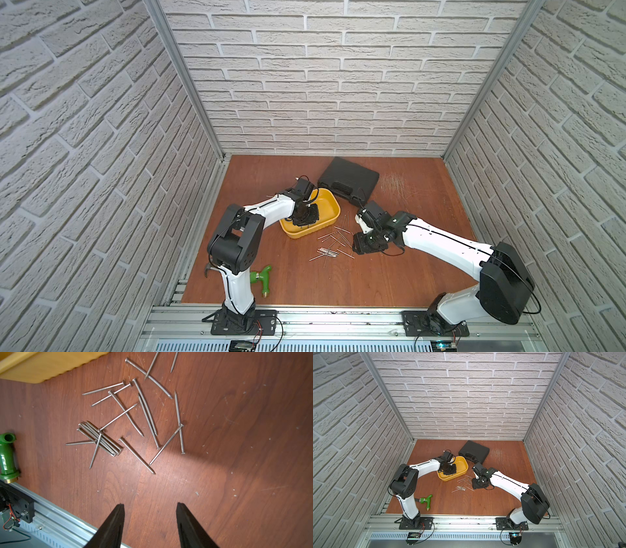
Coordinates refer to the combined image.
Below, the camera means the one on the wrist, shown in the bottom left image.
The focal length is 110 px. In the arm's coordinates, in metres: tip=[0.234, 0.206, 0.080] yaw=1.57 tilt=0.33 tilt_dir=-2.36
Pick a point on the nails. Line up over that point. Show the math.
Nails: pixel (103, 440)
Where the gripper would land: (162, 473)
Error right in the picture ≈ -0.094 m
Error up in the picture ≈ 0.042 m
Picture right, in the arm's axes = (cos(yaw), sin(yaw)) = (cos(1.57), sin(1.57)) = (0.001, 1.000)
Picture up, in the arm's axes = (-sin(yaw), cos(yaw)) = (-1.000, 0.001)
Move = error right × picture right + error up × picture up = -0.094 × (0.001, 1.000) + 0.042 × (-1.000, 0.001) = (-0.042, -0.094) m
Goal = tip + move = (0.234, 0.206) + (-0.042, -0.094) = (0.192, 0.112) m
Distance to move = √((-0.042)² + (-0.094)²) = 0.103 m
Lined up before moving (within 0.02 m)? 0.103 ≥ 0.02, so no
